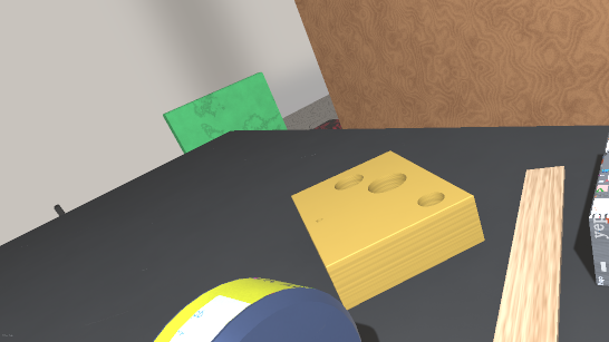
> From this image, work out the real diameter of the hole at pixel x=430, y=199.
17 millimeters.
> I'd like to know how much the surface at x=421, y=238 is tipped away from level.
90 degrees.
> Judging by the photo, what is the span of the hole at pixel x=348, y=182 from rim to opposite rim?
25 millimeters.
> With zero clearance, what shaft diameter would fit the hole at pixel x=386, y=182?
30 millimeters.
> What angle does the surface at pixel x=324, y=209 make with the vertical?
90 degrees.
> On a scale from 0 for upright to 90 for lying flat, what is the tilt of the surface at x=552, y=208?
90 degrees.
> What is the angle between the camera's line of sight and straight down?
72 degrees.
